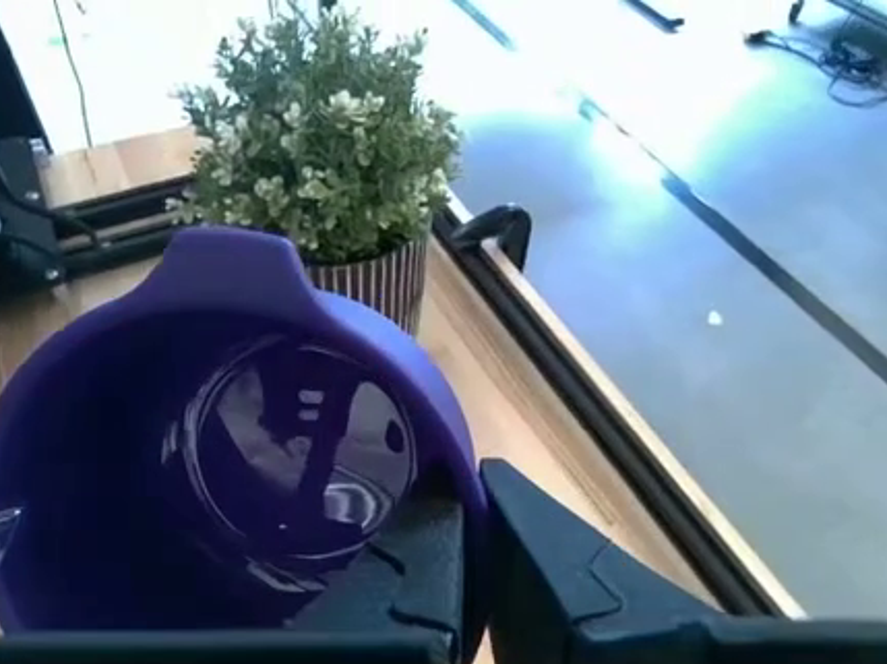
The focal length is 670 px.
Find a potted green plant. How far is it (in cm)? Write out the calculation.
Location: (323, 168)
Edges: (196, 128), (447, 188)
Span in the image = √((447 − 196)² + (188 − 128)²) = 258 px
Physical span ≈ 14.9 cm
Distance = focal length × physical span / span in the image = 670 × 14.9 / 258 = 38.7 cm
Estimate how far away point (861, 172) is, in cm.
230.1
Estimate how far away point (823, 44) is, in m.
2.855
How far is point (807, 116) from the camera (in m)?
2.514
